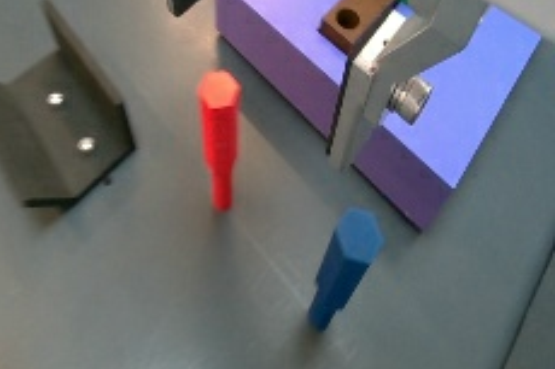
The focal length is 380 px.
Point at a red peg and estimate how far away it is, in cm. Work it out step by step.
Position in the image: (218, 92)
Edges: (203, 139), (235, 139)
Apparent span = 235 - 203 = 32 px
True span ≈ 1.9 cm
Distance from the camera = focal length · true span / apparent span = 380 · 1.9 / 32 = 22.6 cm
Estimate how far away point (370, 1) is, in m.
0.306
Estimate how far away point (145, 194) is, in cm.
29.8
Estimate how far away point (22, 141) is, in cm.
29.3
